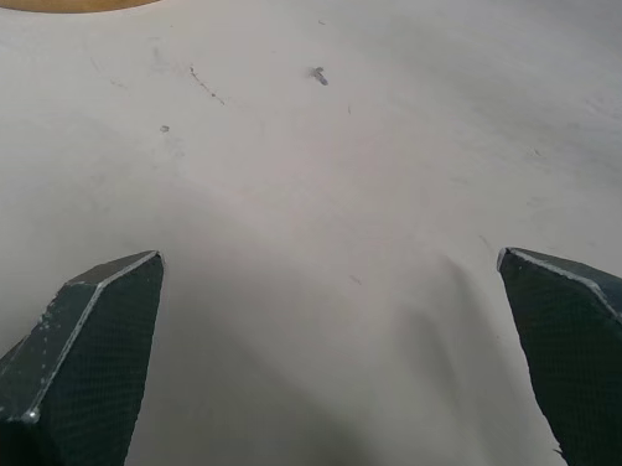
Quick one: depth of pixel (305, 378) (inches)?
It's 3.9 in away.
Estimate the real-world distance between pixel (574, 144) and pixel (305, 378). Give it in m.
Approximately 0.109 m.
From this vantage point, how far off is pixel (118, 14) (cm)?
Its depth is about 15.8 cm.
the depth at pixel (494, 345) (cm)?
The camera is 10.8 cm from pixel (494, 345).
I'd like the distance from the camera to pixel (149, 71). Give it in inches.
I'd estimate 5.7 in.
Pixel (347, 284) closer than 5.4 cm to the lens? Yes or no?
No.
